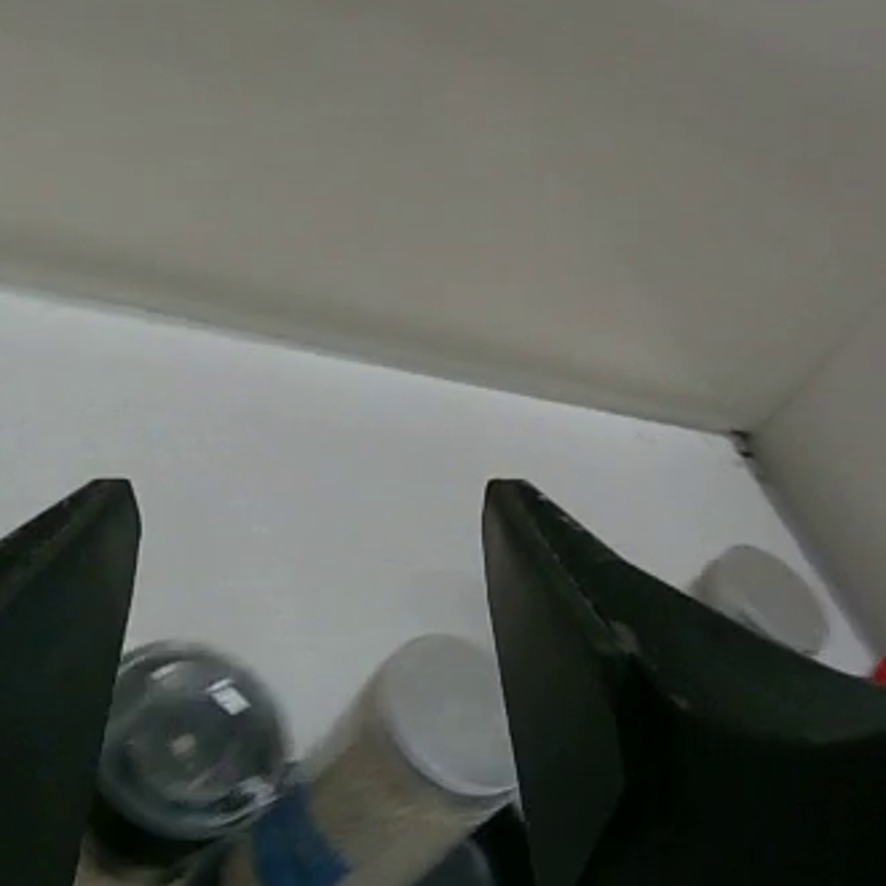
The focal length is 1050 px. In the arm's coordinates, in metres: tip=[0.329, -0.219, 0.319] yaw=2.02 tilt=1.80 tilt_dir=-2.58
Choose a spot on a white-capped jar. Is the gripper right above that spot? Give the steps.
White-capped jar: pixel (400, 769)
Spot straight below the gripper: below the picture
Offset right in the picture ≈ 0.102 m
Offset up in the picture ≈ 0.080 m
Picture right, in the arm's axes = (cos(yaw), sin(yaw)) = (cos(2.02), sin(2.02)) = (-0.434, 0.901)
Picture up, in the arm's axes = (-sin(yaw), cos(yaw)) = (-0.901, -0.434)
Move = offset right × picture right + offset up × picture up = 0.102 × (-0.434, 0.901) + 0.080 × (-0.901, -0.434) = (-0.116, 0.057) m
New position = tip + move = (0.329, -0.219) + (-0.116, 0.057) = (0.213, -0.162) m
Distance to move = √((-0.116)² + 0.057²) = 0.129 m
Lined up (within 0.02 m)? 0.129 ≥ 0.02, so no
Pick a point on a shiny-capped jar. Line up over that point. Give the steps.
Shiny-capped jar: pixel (186, 734)
Spot straight below the gripper: below the picture
Offset right in the picture ≈ 0.035 m
Offset up in the picture ≈ 0.077 m
Picture right, in the arm's axes = (cos(yaw), sin(yaw)) = (cos(2.02), sin(2.02)) = (-0.434, 0.901)
Picture up, in the arm's axes = (-sin(yaw), cos(yaw)) = (-0.901, -0.434)
Move = offset right × picture right + offset up × picture up = 0.035 × (-0.434, 0.901) + 0.077 × (-0.901, -0.434) = (-0.085, -0.002) m
New position = tip + move = (0.329, -0.219) + (-0.085, -0.002) = (0.244, -0.221) m
Distance to move = √((-0.085)² + (-0.002)²) = 0.085 m
Lined up before the move (within 0.02 m)? 0.085 ≥ 0.02, so no
